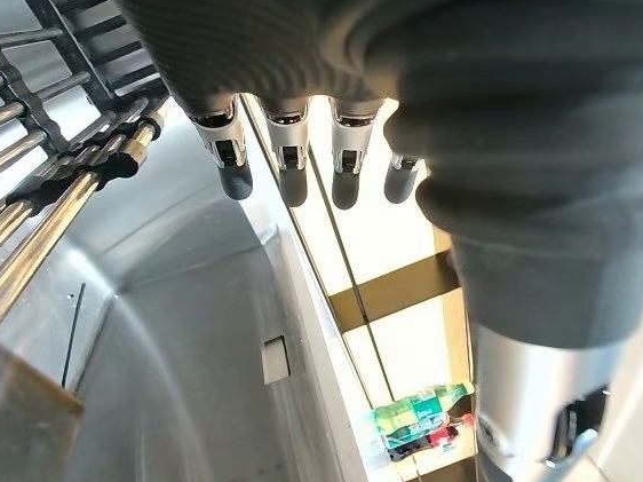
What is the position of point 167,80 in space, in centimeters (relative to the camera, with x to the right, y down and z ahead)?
(-3.8, -3.9, 9.1)

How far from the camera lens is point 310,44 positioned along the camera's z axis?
0.07 m

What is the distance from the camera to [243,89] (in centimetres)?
9.0

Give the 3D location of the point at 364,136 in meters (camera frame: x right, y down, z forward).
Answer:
(0.016, -0.040, 0.145)

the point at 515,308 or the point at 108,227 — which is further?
the point at 108,227

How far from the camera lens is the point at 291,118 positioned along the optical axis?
0.462 feet

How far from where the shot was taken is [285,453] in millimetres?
212

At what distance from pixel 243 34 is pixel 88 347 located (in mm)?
363

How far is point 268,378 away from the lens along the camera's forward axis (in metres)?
0.26

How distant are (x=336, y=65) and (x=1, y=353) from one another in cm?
10.4

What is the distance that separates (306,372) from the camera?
10.16 inches

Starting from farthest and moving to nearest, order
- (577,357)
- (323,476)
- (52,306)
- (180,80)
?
(52,306) → (323,476) → (180,80) → (577,357)

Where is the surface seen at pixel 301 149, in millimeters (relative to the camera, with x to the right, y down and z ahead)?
(-9, -39, 159)

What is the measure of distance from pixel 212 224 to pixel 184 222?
0.091 ft

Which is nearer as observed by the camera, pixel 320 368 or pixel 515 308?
pixel 515 308

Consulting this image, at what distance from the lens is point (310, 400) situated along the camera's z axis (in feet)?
0.79

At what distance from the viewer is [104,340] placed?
340 mm

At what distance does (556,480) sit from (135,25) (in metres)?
0.12

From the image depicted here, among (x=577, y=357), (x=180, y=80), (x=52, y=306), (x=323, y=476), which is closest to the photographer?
(x=577, y=357)

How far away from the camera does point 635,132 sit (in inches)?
1.66

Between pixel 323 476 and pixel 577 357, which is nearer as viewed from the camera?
pixel 577 357

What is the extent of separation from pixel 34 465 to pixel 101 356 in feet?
0.89

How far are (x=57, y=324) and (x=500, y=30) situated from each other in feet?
1.28
